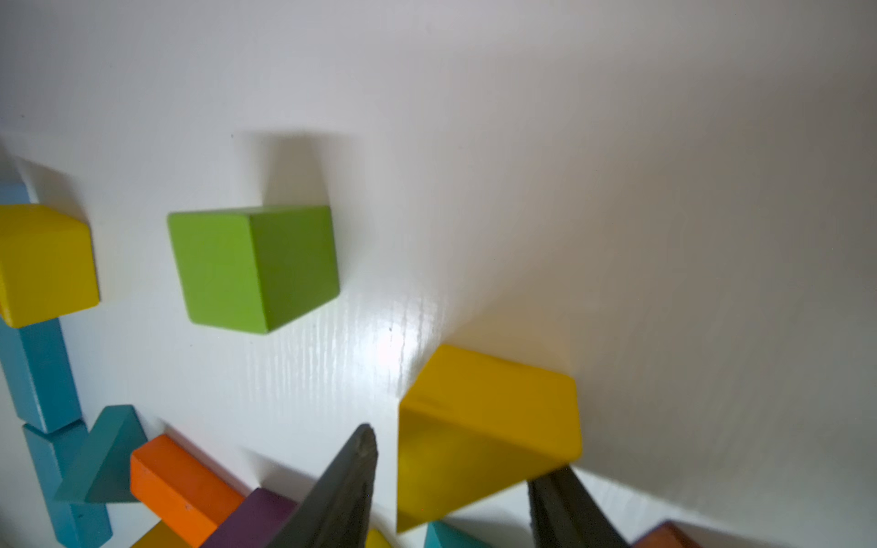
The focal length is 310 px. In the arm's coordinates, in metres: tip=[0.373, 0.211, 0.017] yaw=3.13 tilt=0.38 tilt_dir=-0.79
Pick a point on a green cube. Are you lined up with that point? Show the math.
Green cube: at (257, 265)
Going straight down, the gripper lands at: (446, 443)
Error right in the picture ≈ -0.049 m
Error up in the picture ≈ 0.052 m
Picture right, in the arm's axes = (cos(yaw), sin(yaw)) = (cos(3.13), sin(3.13)) = (-1.000, 0.012)
Picture up, in the arm's axes = (-sin(yaw), cos(yaw)) = (-0.012, -1.000)
Move = error right · picture right + error up · picture up = -0.049 · (-1.000, 0.012) + 0.052 · (-0.012, -1.000) = (0.048, -0.053) m
Goal = tip + move = (0.373, 0.211) + (0.048, -0.053) = (0.421, 0.158) m
Distance to move = √(0.048² + (-0.053)²) = 0.072 m
Lined up (within 0.02 m)? 0.072 ≥ 0.02, so no
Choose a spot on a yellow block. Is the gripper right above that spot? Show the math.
Yellow block: at (488, 413)
Going straight down, the gripper lands at: (446, 443)
Error right in the picture ≈ 0.015 m
Error up in the picture ≈ 0.022 m
Picture right, in the arm's axes = (cos(yaw), sin(yaw)) = (cos(3.13), sin(3.13)) = (-1.000, 0.012)
Picture up, in the arm's axes = (-sin(yaw), cos(yaw)) = (-0.012, -1.000)
Move = error right · picture right + error up · picture up = 0.015 · (-1.000, 0.012) + 0.022 · (-0.012, -1.000) = (-0.015, -0.022) m
Goal = tip + move = (0.373, 0.211) + (-0.015, -0.022) = (0.358, 0.189) m
Distance to move = √((-0.015)² + (-0.022)²) = 0.027 m
Lined up (within 0.02 m)? 0.027 ≥ 0.02, so no
